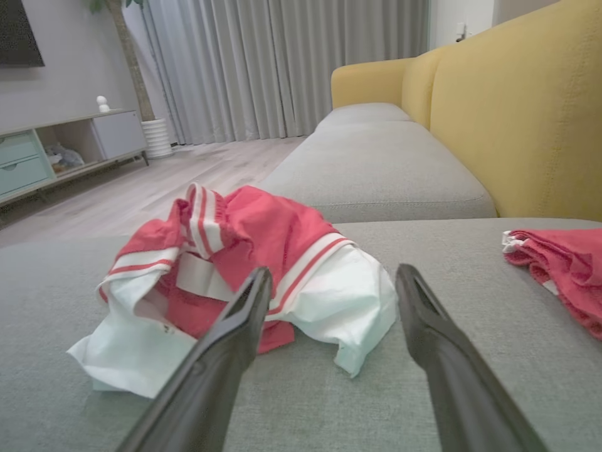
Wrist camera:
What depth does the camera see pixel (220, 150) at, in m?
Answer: Somewhere near 3.391 m.
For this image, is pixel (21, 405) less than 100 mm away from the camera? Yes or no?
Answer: No
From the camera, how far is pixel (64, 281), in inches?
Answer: 15.0 in from the camera.
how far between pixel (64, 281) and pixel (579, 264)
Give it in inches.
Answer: Somewhere around 20.4 in.
